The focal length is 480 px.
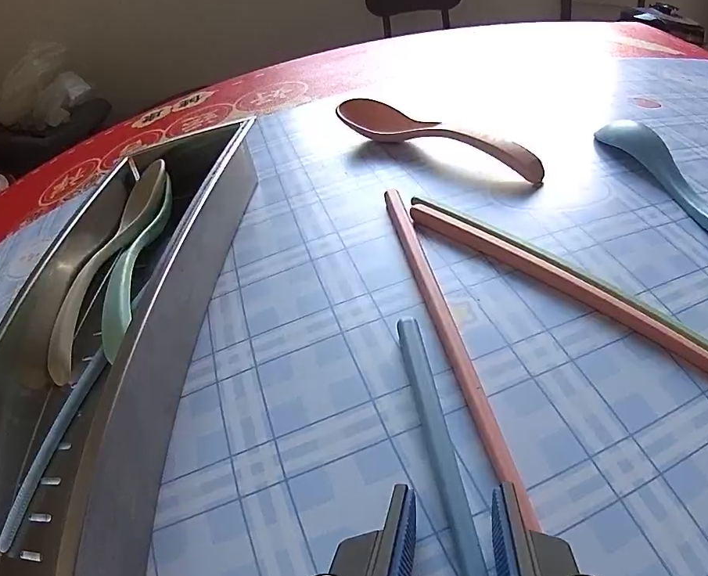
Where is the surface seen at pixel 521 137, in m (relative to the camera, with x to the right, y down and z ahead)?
(0.102, -0.100, 0.288)

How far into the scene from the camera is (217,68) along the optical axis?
1.149 m

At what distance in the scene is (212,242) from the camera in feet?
0.710

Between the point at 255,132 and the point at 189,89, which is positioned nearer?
the point at 255,132

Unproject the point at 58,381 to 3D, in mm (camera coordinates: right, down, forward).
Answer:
(-140, 35, 192)

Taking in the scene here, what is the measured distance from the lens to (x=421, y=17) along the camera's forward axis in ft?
3.852

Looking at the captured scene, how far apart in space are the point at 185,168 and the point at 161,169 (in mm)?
25

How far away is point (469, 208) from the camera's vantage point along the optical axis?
0.756 feet

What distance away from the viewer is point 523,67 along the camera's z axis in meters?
0.412

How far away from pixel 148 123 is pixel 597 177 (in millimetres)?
463

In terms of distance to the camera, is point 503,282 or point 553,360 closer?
point 553,360

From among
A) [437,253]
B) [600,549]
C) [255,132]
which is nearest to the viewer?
[600,549]

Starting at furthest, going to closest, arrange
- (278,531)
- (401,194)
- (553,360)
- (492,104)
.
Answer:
(492,104), (401,194), (553,360), (278,531)

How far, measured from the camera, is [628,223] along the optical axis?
204 millimetres

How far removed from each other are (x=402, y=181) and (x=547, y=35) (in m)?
0.429

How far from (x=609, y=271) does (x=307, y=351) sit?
0.126m

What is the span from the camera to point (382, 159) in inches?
11.29

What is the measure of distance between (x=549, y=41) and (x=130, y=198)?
0.487 metres

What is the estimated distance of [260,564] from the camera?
119 mm

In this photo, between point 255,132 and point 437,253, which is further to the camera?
point 255,132

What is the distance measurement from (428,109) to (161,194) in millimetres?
198

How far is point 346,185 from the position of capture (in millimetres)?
268

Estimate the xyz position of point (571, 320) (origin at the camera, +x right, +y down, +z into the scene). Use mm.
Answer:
(79, 10, 164)
